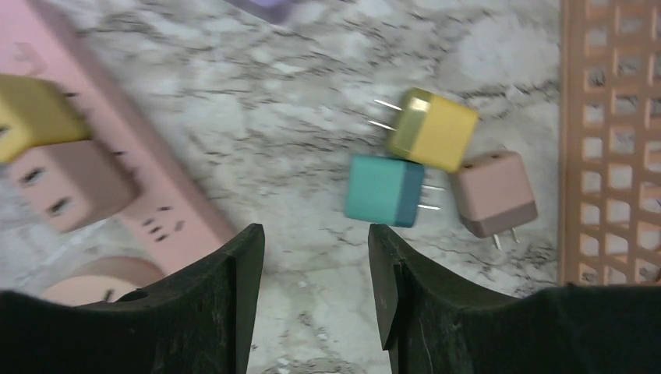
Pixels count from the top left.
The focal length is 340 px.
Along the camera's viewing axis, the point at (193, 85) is 22.1 centimeters out.
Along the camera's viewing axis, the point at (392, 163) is 20.4 centimeters out.
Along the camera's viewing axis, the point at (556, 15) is 21.0 centimeters out.
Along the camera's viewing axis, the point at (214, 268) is 9.4 centimeters out.
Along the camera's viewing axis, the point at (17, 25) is 18.8 centimeters out.
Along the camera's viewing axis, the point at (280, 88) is 22.0 centimeters out.
